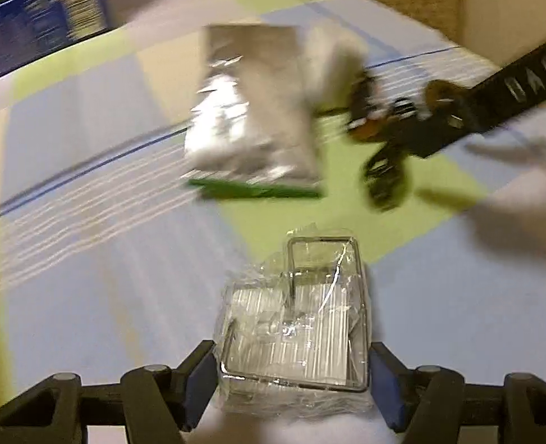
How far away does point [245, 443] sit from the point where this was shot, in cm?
15.1
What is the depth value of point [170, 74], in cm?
36.1
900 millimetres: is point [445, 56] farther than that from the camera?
no
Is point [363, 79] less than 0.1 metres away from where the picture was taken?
no
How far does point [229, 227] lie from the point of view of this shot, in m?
0.233
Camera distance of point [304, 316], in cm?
14.6
